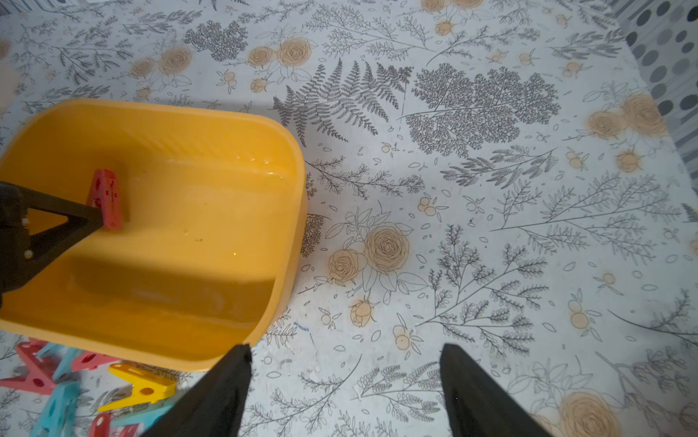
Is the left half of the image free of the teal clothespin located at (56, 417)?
no
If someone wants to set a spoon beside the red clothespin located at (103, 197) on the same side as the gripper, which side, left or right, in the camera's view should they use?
right
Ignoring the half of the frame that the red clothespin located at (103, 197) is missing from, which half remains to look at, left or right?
left
